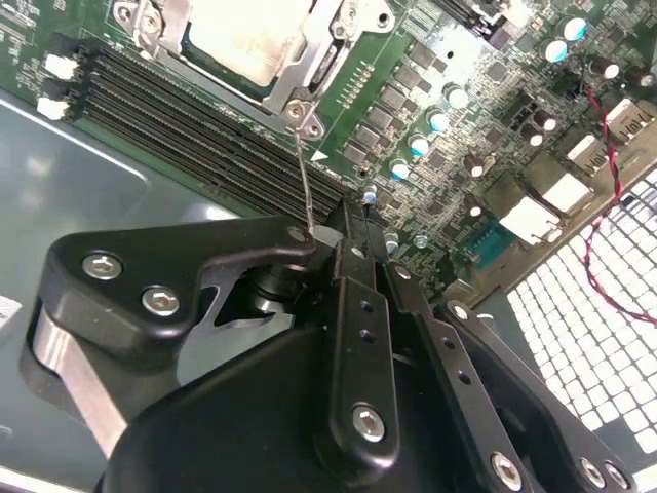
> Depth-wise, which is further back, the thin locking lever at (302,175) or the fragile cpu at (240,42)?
thin locking lever
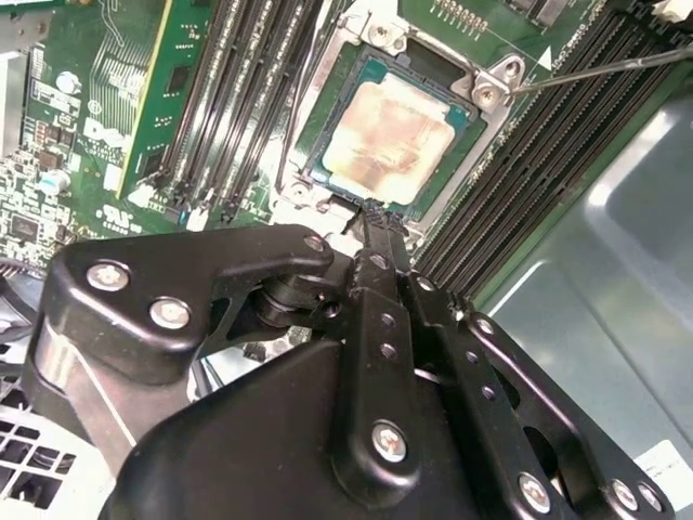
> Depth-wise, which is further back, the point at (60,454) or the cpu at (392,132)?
point at (60,454)
